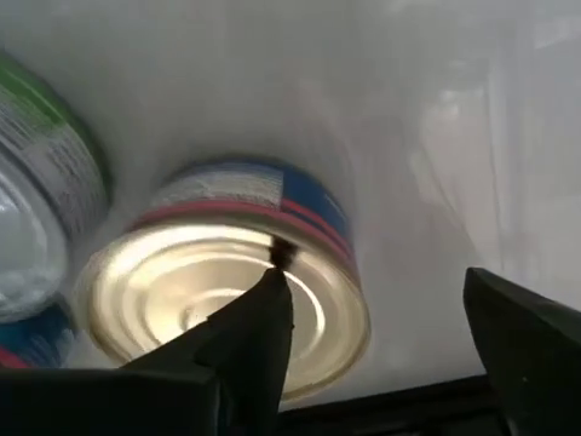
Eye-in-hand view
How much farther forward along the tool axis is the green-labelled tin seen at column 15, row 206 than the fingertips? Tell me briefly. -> Looks like 0.9 centimeters.
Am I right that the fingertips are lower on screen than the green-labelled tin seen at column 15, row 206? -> Yes.
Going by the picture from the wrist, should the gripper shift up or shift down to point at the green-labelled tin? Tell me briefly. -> Up.
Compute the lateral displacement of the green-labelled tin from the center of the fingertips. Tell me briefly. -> Around 10.7 centimeters left.
